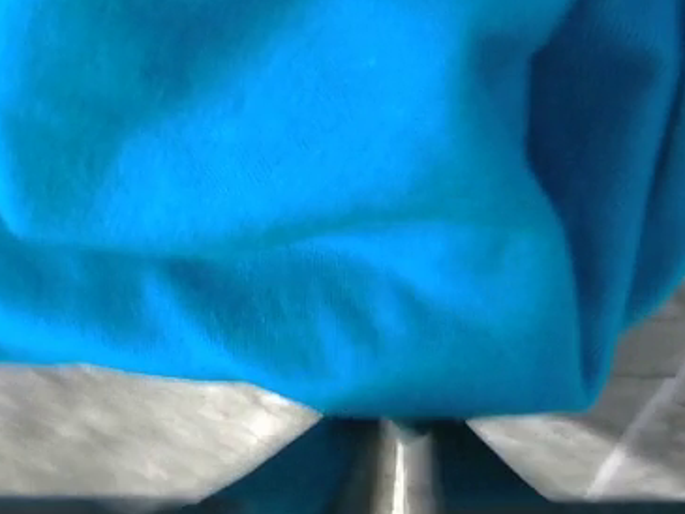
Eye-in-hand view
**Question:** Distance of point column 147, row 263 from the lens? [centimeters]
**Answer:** about 11.4 cm

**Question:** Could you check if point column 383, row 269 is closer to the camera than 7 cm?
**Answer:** no

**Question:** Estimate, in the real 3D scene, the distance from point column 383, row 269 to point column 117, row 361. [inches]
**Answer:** about 1.9 in

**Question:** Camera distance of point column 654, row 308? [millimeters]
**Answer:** about 121 mm

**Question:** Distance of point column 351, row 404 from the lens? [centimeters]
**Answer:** about 10.4 cm

